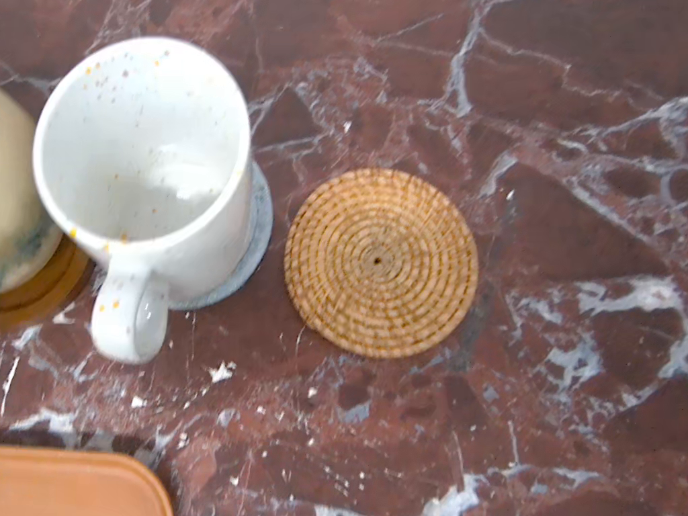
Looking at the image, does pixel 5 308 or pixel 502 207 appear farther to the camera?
pixel 502 207

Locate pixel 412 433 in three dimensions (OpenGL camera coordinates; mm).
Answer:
(33, -88, -254)

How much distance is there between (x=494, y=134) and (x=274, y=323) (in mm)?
174

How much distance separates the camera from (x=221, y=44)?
31.8cm

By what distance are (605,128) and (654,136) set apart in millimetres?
26

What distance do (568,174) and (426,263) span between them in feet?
0.330

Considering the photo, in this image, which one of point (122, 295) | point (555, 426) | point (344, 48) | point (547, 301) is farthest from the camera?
point (344, 48)

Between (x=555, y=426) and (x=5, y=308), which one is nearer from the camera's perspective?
(x=5, y=308)

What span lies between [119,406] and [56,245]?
0.092m

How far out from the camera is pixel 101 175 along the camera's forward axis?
218 millimetres

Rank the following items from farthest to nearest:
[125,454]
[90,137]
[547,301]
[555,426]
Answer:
[547,301], [555,426], [125,454], [90,137]

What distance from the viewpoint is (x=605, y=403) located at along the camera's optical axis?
0.278 meters

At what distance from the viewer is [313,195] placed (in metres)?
0.286

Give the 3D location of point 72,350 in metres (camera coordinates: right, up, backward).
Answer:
(-0.158, -0.050, -0.233)

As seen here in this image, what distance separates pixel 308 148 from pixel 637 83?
19.9 centimetres

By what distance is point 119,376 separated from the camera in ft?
0.765

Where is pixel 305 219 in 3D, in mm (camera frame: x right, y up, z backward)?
(-25, 21, -279)

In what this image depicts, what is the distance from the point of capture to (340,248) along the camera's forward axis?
27.7cm

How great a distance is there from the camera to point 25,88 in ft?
0.930

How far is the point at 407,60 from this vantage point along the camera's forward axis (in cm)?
33.3

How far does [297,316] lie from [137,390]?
0.100m

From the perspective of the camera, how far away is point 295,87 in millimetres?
315

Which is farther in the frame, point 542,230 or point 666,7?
point 666,7
